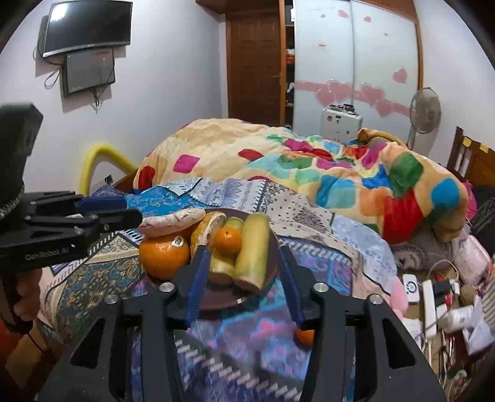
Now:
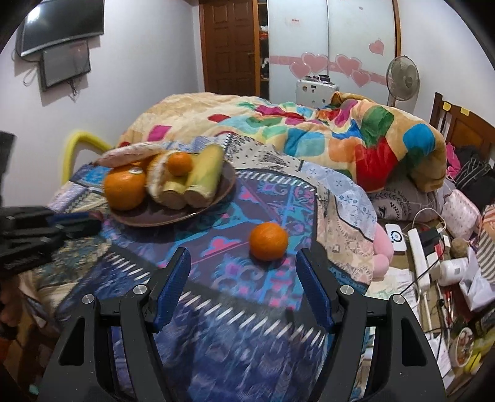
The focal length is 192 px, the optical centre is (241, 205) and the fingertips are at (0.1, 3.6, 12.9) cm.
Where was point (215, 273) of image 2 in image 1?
[264, 354]
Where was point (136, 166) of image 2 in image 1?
[177, 236]
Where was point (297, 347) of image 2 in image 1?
out of view
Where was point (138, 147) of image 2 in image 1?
[180, 219]
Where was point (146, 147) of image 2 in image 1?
[189, 217]
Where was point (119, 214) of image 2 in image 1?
[158, 283]
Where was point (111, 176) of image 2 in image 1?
[149, 246]
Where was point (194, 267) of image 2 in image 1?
[244, 346]
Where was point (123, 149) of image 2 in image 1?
[164, 217]
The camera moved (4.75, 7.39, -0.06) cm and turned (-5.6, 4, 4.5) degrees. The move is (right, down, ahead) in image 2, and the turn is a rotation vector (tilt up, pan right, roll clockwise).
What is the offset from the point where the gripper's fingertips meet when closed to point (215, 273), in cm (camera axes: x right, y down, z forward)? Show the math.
Match in image 1: (264, 354)
Lens distortion: too large to triangulate
Depth: about 16.9 cm
Right of the camera: about -2.5 cm
Down from the camera: about 6.3 cm
Offset = (right, down, depth) - fingertips = (-2.5, 6.3, 16.9) - (0.1, 3.6, 12.9) = (-2.6, 2.7, 4.0) cm
Is that point where the fingertips would close? no
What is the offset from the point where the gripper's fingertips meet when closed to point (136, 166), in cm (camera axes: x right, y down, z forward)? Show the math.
Match in image 1: (177, 236)
Lens distortion: too large to triangulate
Depth: about 22.3 cm
Right of the camera: about -13.9 cm
Down from the camera: about -5.1 cm
Offset = (right, down, depth) - fingertips = (-13.9, -5.1, 22.3) - (0.1, 3.6, 12.9) = (-14.0, -8.7, 9.4) cm
Is that point where the fingertips would close? no
